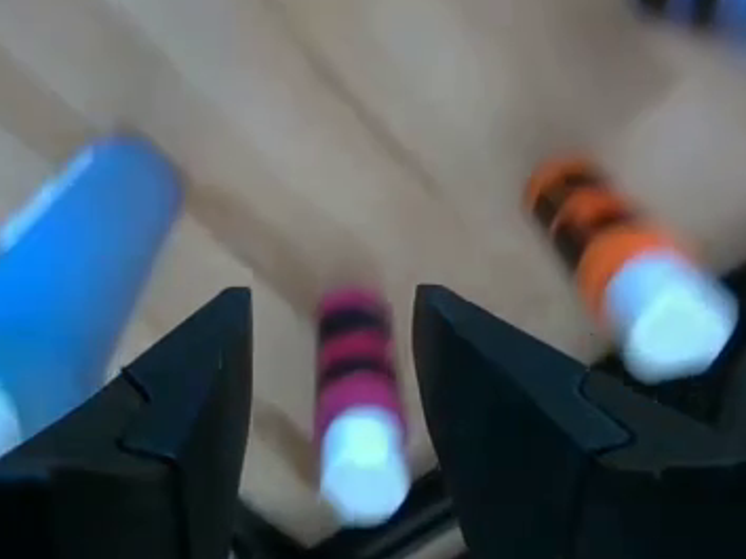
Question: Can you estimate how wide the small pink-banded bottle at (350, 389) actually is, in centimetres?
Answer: 3

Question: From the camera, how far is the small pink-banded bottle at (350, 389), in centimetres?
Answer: 24

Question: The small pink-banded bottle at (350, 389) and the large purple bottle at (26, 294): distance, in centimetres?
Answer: 12

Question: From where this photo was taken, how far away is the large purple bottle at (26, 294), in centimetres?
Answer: 17

